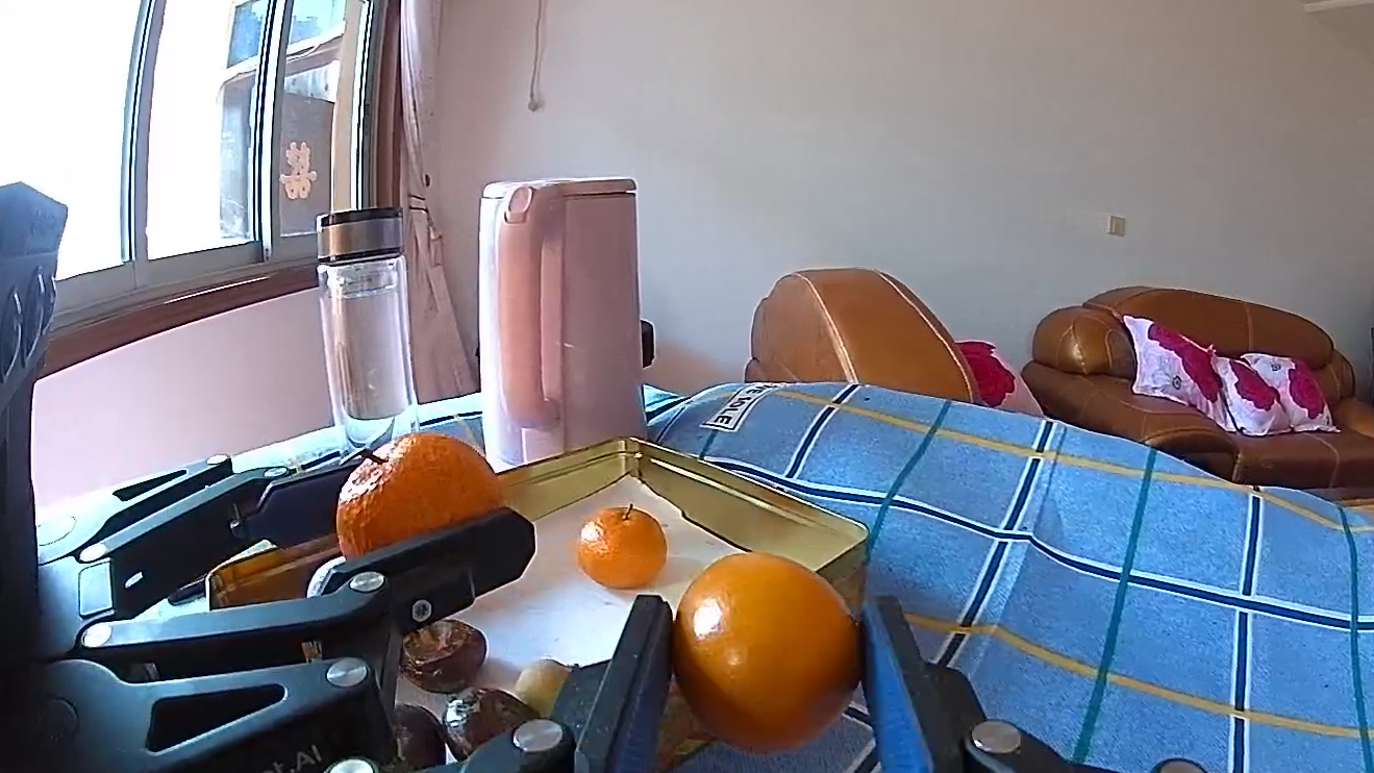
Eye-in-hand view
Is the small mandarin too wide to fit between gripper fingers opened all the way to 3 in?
Nope

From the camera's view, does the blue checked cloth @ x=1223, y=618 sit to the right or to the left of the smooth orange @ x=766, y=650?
Right

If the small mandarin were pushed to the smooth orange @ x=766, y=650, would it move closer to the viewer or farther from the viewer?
Closer

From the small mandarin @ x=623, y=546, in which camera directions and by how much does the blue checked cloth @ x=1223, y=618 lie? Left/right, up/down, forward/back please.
12.7 in to the right, 1.7 in down and 1.5 in back

